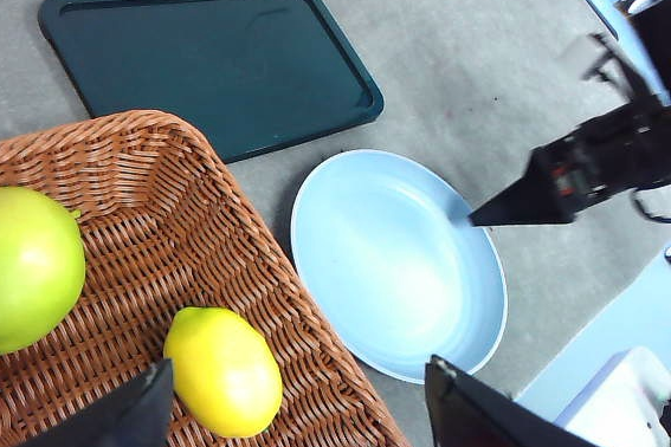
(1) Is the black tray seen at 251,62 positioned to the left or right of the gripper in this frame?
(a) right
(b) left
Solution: b
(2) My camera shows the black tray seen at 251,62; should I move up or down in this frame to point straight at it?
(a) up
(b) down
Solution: a
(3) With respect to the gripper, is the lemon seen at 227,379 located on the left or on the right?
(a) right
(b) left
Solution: b
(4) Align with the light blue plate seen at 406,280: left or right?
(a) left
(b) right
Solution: b
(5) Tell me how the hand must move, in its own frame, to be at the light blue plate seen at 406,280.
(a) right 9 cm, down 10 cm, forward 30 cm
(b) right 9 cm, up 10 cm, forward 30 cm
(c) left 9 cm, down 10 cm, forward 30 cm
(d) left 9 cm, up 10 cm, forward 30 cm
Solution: a
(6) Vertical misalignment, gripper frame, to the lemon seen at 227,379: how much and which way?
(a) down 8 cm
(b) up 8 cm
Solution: a
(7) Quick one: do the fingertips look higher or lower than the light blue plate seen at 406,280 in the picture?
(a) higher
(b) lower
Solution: b
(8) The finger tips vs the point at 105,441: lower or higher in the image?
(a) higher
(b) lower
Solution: a
